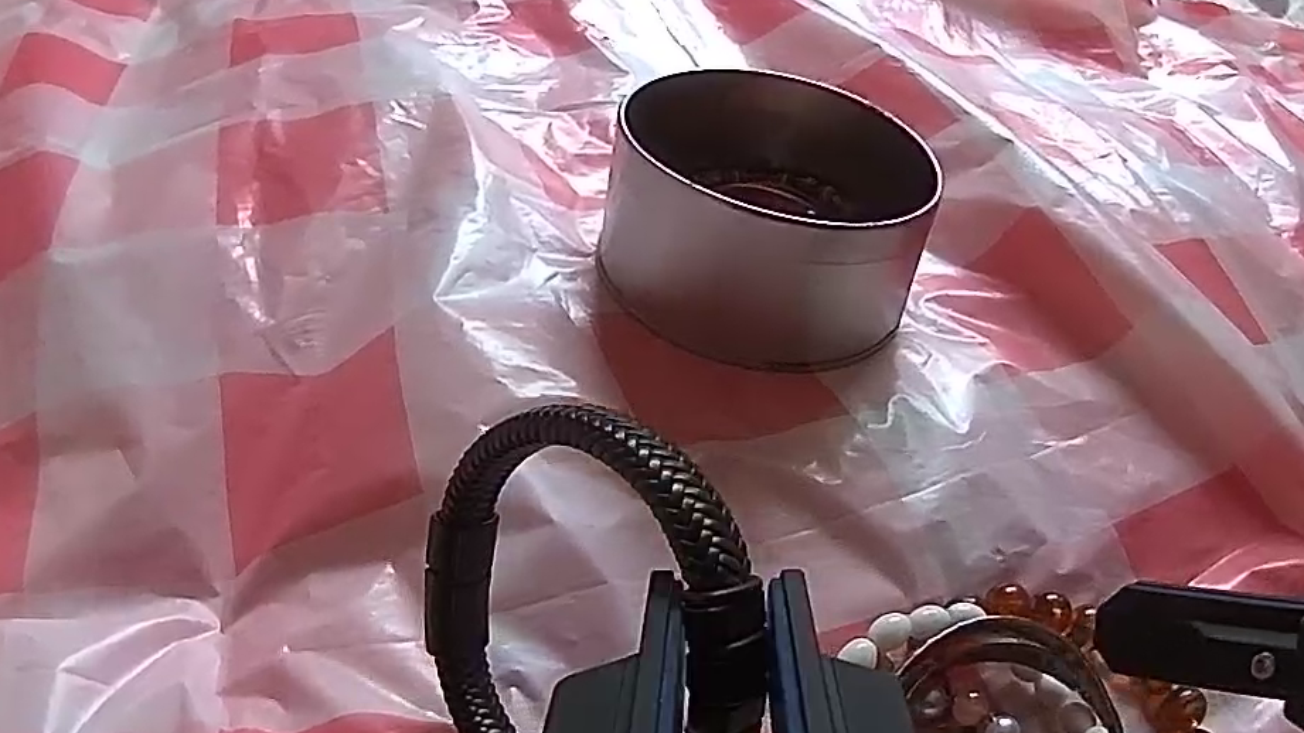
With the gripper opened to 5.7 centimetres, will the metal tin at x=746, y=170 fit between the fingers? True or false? false
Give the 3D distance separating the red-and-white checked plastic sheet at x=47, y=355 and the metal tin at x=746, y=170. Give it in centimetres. That's roughly 23.1 centimetres.
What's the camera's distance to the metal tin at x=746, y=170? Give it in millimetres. Somewhere near 292 millimetres.
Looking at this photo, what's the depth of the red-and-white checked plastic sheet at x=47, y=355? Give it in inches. It's 7.6 inches away.
